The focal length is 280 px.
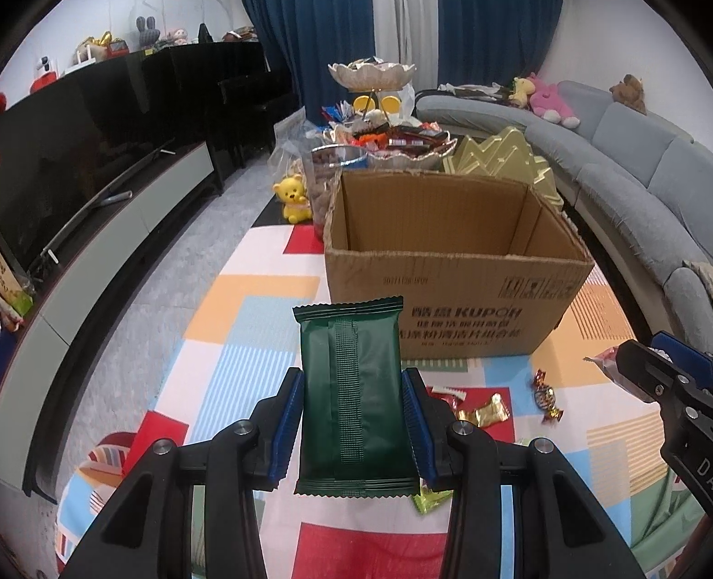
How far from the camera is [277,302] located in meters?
0.370

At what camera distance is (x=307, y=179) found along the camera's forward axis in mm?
388

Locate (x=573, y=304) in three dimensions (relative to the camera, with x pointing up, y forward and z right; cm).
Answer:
(-1.8, 33.9, 33.5)

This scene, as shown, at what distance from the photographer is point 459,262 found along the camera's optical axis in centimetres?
18.9

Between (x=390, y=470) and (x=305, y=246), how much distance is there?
395mm

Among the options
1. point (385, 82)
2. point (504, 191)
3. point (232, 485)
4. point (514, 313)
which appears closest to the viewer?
point (232, 485)

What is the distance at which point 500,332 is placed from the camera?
251 millimetres

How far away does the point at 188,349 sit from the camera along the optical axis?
32.2 centimetres

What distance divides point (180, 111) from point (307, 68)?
1291mm

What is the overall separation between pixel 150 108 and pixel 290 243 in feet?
5.302

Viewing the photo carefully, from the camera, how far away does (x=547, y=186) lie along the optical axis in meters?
0.354

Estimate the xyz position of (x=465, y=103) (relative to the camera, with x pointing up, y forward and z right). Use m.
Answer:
(1.277, 1.510, 0.741)

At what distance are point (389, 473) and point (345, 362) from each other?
0.054m

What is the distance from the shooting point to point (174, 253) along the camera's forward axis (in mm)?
1206

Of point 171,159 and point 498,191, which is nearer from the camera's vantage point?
point 498,191

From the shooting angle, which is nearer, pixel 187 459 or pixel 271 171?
pixel 187 459

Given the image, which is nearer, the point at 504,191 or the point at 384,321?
the point at 384,321

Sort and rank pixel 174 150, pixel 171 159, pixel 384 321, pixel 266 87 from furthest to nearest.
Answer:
1. pixel 266 87
2. pixel 174 150
3. pixel 171 159
4. pixel 384 321

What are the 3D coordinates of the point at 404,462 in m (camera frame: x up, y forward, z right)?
(-0.072, 0.100, 0.020)

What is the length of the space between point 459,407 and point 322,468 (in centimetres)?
20.1

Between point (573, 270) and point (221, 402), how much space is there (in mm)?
371

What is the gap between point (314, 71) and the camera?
6.395ft

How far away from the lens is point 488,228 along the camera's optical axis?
32.9cm
